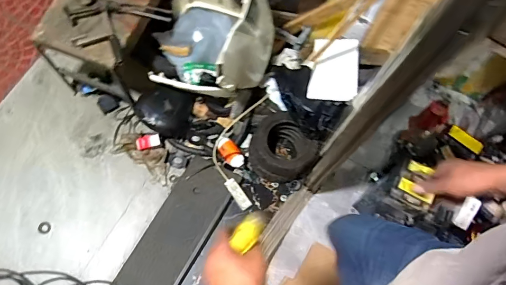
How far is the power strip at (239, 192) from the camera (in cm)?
146.7
